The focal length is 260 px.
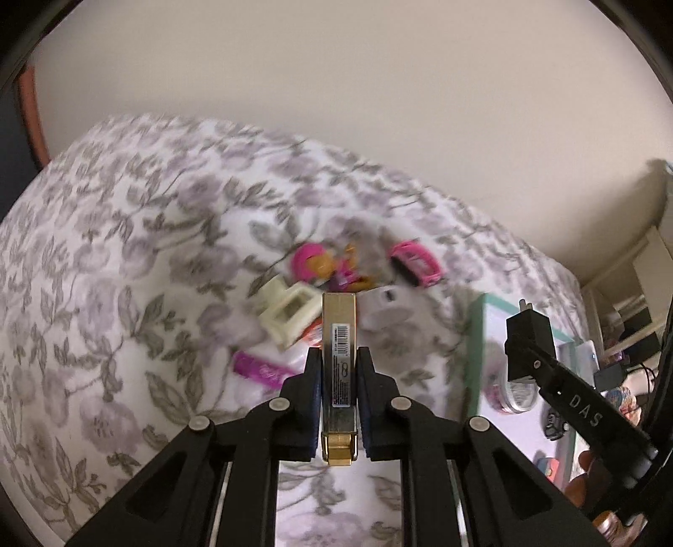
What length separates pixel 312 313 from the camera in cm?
21.2

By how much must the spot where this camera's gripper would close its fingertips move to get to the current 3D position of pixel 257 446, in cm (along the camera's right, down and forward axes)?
(-2.1, 0.7, -7.3)

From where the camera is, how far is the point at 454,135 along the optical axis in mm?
330

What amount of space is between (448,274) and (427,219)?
9.0 centimetres

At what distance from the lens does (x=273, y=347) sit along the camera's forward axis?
21.7cm

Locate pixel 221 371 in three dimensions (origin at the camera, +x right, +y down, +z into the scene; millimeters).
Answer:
(-97, 69, 196)

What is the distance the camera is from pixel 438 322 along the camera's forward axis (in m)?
0.269

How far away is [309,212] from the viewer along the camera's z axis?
11.63 inches

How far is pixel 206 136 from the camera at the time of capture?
0.343m

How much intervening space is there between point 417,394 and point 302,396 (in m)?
0.178

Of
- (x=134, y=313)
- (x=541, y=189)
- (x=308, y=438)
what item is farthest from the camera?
(x=541, y=189)

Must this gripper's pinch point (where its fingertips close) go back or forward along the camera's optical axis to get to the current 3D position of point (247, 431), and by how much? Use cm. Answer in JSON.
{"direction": "back", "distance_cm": 6.7}

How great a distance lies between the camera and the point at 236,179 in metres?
0.304

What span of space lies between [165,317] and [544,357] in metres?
0.305

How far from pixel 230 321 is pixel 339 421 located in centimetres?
15.5

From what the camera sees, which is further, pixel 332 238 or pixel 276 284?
pixel 332 238

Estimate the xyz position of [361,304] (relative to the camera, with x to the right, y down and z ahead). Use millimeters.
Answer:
(22, 13, 214)

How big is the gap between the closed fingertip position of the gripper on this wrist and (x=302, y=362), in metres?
0.090

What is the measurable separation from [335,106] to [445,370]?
1.347 feet

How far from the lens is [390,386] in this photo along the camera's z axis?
8.9 cm

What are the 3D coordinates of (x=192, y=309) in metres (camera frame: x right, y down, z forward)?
(-0.132, 0.018, 0.214)

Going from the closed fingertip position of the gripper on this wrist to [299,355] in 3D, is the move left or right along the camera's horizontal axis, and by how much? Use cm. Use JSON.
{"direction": "left", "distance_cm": 3.0}

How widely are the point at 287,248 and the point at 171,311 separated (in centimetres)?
13.6

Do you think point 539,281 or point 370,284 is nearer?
point 370,284

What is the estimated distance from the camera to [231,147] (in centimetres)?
33.9

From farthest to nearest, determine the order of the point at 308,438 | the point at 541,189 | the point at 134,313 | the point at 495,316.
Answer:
the point at 541,189, the point at 495,316, the point at 134,313, the point at 308,438
